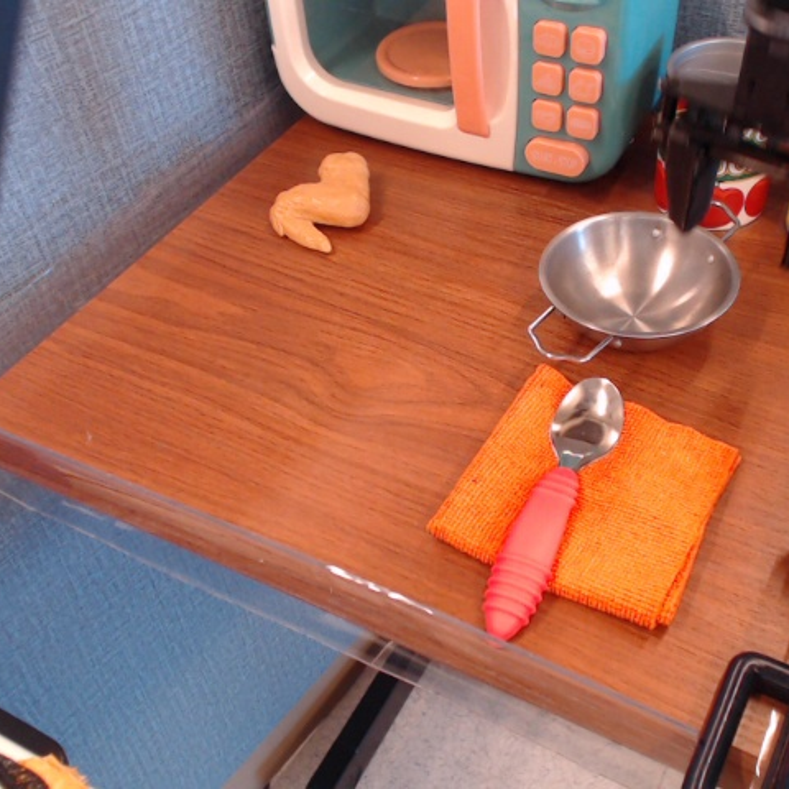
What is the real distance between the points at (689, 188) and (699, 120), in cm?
3.0
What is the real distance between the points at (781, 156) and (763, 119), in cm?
2.5
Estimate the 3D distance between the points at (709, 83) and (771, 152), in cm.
4.1
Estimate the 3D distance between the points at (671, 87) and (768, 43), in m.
0.05
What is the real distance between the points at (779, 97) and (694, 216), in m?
0.08
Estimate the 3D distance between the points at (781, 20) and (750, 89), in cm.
3.3
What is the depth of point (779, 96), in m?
0.40
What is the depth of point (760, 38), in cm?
39.2
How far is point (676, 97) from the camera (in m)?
0.43
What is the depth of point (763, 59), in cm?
39.7
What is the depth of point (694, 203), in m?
0.46
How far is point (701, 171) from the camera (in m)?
0.45
